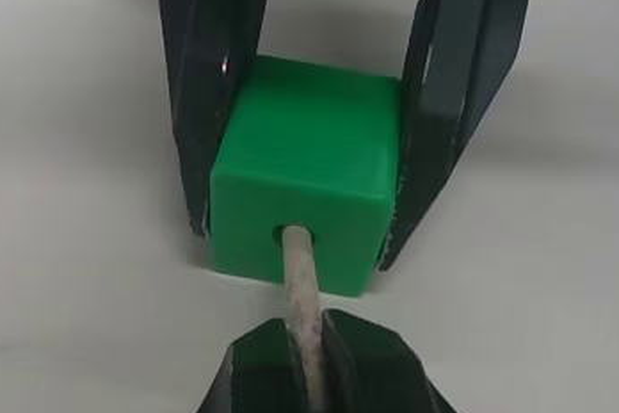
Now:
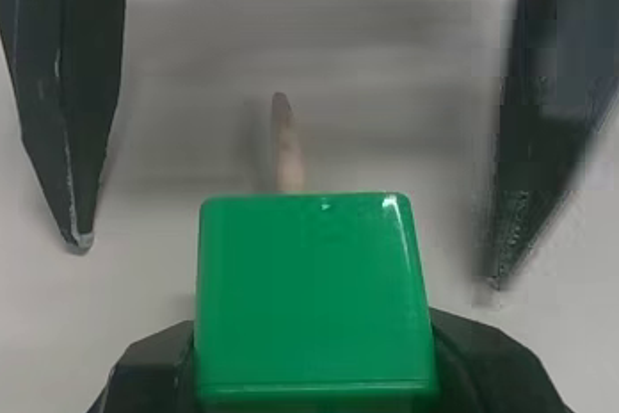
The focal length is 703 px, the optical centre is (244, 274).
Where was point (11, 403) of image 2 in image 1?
[84, 263]
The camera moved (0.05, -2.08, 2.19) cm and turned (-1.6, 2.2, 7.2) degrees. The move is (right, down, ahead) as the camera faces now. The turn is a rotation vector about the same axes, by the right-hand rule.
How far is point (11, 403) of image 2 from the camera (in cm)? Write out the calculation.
In image 1: (84, 263)
Lens distortion: small
Without the rotation = (84, 263) rotated by (1.6, -2.2, -7.2) degrees = (54, 265)
Disparity in y = 265 - 403 = -138 px
Pixels from centre = 265 - 274 = -9 px
Depth = (focal length · move down - pixels from centre · move ahead) / disparity = (703 · (-2.08) - (-9) · 2.19) / (-138) = (-1462.24 - (-19.71)) / (-138) = -1442.53 / (-138) = 10.5 cm
